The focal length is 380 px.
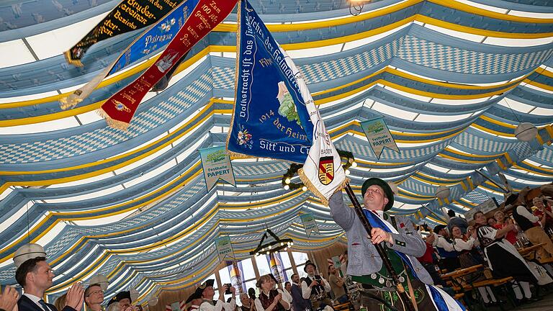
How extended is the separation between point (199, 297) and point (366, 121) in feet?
17.7

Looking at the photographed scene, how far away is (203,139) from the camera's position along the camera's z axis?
8156 mm

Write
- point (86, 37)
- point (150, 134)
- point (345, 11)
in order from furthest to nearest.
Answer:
1. point (150, 134)
2. point (345, 11)
3. point (86, 37)

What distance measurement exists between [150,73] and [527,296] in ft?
18.8

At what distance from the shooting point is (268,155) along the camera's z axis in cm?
262

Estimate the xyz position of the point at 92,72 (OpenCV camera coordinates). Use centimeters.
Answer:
(-205, -92, 421)

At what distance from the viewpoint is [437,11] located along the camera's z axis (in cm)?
586

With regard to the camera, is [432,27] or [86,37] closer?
[86,37]

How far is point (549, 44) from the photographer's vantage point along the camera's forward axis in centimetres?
685

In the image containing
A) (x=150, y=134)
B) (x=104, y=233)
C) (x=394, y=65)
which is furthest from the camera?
(x=104, y=233)

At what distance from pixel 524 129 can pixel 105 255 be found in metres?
11.4

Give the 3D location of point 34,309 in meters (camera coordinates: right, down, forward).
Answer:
(-1.66, 1.06, 2.61)

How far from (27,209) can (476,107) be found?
9.56 m

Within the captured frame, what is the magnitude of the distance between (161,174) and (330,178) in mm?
6378

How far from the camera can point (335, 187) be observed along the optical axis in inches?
86.8

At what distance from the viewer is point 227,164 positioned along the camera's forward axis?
24.6ft

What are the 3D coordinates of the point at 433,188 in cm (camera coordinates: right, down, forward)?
(598, 127, 1441)

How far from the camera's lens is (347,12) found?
5.28 m

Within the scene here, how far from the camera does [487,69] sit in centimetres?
730

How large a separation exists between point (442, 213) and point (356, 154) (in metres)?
6.16

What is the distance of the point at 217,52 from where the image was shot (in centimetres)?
564

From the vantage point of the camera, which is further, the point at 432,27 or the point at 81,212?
the point at 81,212

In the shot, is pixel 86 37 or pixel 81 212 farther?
pixel 81 212
